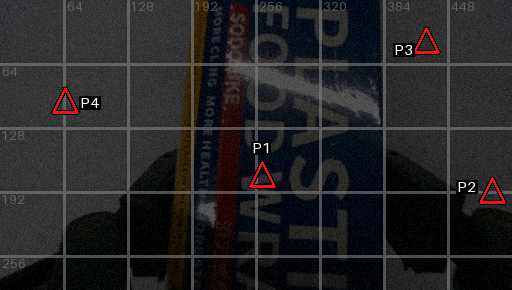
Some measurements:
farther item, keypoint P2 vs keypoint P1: keypoint P2
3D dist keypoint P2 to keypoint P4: 21 centimeters
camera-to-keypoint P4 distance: 14 centimeters
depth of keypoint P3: 13 centimeters
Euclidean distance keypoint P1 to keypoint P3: 12 centimeters
